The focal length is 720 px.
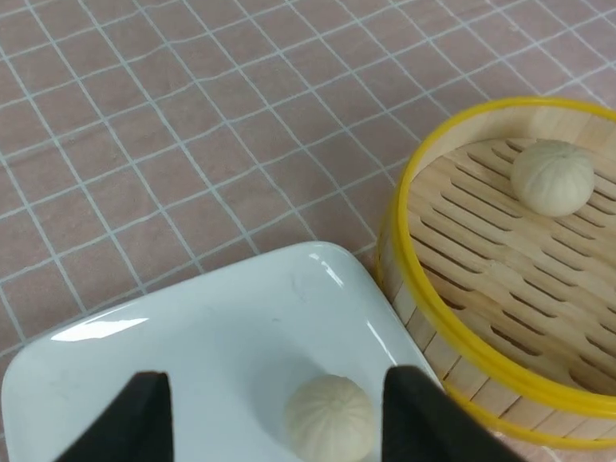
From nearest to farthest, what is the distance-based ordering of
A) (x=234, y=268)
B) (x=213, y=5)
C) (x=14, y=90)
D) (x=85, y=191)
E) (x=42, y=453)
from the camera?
(x=42, y=453) < (x=234, y=268) < (x=85, y=191) < (x=14, y=90) < (x=213, y=5)

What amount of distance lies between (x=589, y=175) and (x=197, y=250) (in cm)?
27.5

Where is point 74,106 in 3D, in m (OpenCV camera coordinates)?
(-0.191, -0.102, 0.582)

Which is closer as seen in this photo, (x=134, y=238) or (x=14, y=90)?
(x=134, y=238)

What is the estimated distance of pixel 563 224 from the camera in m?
0.527

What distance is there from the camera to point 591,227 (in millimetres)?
527

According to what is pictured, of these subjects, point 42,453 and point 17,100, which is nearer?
point 42,453

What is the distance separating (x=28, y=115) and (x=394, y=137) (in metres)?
0.297

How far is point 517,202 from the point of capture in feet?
1.748

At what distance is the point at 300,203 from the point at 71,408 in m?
0.221

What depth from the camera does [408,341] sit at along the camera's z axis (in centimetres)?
46.4

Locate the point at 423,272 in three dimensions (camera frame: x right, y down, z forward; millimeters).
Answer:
(69, 25, 441)

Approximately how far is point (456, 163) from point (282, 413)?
0.226 metres

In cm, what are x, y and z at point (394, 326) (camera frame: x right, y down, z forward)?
(5.5, 6.2, 47.1)

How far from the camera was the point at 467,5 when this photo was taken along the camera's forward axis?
0.708 meters

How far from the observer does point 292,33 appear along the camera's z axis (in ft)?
2.172

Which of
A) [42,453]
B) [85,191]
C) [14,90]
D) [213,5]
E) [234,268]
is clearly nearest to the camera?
[42,453]

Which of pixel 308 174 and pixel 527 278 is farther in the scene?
pixel 308 174

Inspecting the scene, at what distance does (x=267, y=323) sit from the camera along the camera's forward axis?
0.477 m

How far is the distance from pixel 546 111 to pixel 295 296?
0.228 metres

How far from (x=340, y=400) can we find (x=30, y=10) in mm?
467

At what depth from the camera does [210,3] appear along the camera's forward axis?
676mm

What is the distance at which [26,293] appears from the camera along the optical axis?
0.476m
